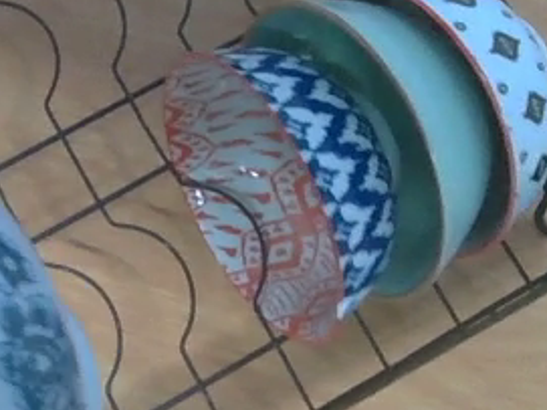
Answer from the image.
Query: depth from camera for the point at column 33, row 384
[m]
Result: 0.101 m
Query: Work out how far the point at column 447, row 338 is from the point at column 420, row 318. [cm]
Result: 3.1 cm
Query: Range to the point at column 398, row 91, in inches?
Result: 10.4 in
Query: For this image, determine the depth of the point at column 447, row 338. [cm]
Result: 33.1 cm
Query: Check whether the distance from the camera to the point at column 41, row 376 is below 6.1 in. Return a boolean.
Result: true
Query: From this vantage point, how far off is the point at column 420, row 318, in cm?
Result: 36.2 cm
